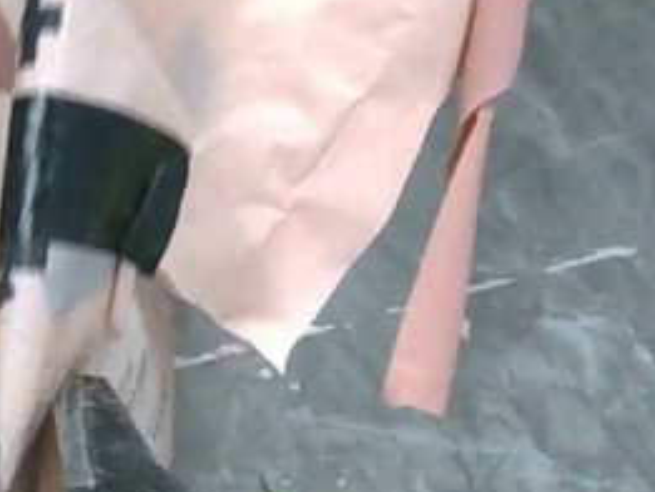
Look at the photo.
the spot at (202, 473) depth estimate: 29.8 centimetres
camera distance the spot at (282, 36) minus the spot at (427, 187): -16.0 centimetres
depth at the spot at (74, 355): 13.5 centimetres
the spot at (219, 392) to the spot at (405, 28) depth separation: 11.1 centimetres
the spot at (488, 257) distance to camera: 34.6 centimetres
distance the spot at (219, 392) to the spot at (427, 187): 9.4 centimetres
